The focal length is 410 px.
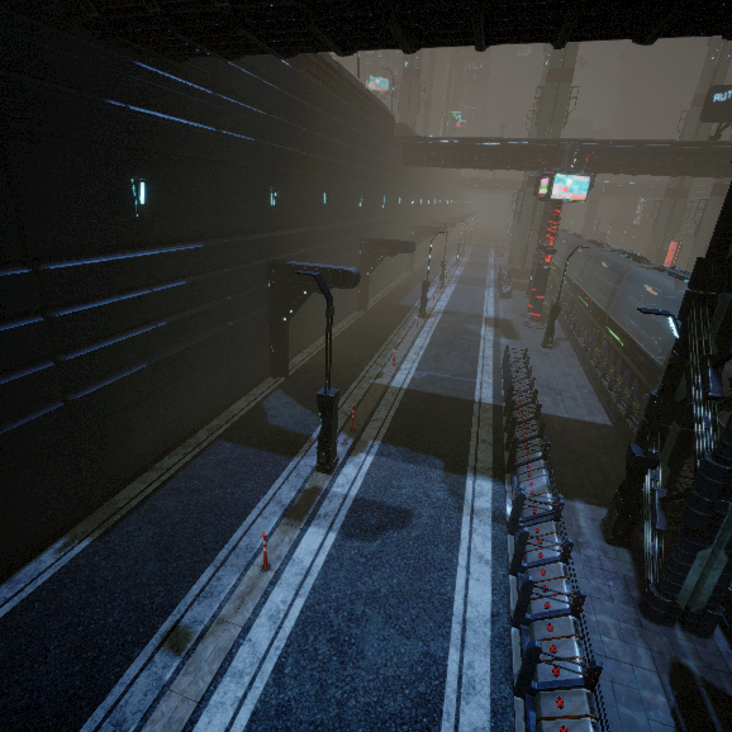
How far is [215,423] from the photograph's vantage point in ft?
45.3

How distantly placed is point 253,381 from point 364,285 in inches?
525

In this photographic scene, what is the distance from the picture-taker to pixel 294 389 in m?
16.5

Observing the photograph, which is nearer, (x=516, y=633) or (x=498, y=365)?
(x=516, y=633)

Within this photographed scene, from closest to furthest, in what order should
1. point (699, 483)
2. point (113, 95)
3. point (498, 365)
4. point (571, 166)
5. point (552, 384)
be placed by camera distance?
point (699, 483)
point (113, 95)
point (552, 384)
point (498, 365)
point (571, 166)

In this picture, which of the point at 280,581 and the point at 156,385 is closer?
the point at 280,581

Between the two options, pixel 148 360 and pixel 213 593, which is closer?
pixel 213 593

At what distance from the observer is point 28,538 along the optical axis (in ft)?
28.1

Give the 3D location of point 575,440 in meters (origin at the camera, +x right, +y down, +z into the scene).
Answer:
(7.24, 2.54, 14.24)

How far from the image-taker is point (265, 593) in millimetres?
8237

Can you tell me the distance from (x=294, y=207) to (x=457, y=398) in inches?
422

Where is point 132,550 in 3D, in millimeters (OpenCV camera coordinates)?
(-5114, 4015, 8927)

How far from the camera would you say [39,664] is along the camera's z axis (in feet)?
22.3

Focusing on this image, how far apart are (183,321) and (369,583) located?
8.45 m

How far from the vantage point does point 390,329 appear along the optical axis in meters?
24.6

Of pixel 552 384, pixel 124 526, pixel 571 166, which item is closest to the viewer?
pixel 124 526

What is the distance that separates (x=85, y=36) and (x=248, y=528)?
1092cm

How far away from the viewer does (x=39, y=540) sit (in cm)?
880

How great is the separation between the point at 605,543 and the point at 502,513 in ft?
7.84

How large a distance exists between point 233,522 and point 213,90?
11.9m

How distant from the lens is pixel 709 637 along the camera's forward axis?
315 inches

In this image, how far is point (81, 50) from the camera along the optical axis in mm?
7526

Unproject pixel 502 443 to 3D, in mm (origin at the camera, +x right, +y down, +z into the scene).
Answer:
(4546, 2584, 13740)
